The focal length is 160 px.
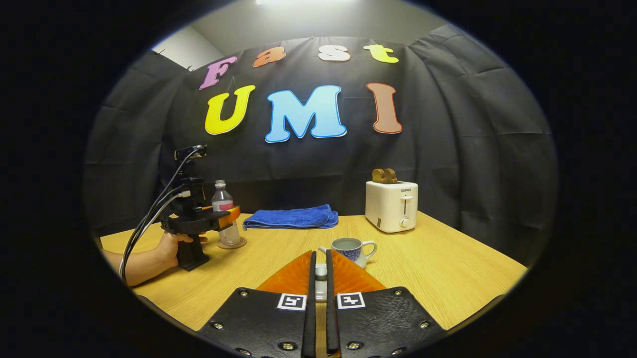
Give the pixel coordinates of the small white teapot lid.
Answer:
(321, 284)

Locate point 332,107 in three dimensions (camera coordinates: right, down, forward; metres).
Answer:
(0.057, -0.376, 0.628)

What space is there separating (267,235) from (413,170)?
677 millimetres

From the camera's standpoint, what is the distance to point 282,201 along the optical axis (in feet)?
2.272

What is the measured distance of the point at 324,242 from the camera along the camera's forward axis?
41.8 cm

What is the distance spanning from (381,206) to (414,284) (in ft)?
0.965

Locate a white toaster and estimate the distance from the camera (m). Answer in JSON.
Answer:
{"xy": [393, 206], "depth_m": 0.414}

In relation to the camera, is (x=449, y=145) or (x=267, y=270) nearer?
(x=267, y=270)

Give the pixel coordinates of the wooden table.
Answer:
(448, 278)

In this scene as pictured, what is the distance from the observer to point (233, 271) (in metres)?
0.248

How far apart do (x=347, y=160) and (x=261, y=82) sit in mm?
654

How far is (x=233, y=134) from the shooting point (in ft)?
2.131

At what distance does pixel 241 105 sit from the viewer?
632 mm

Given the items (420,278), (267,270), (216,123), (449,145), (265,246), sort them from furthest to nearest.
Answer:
(216,123) > (449,145) > (265,246) > (267,270) > (420,278)

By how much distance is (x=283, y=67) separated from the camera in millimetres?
641

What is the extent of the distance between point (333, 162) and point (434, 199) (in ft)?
1.671

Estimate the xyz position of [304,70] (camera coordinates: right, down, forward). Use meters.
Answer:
(-0.076, -0.672, 0.636)

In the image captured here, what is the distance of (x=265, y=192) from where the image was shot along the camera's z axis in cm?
68.9

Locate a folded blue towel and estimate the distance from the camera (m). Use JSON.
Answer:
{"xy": [291, 219], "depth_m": 0.566}

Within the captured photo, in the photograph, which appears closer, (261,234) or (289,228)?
(261,234)

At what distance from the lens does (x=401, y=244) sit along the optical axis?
13.69 inches
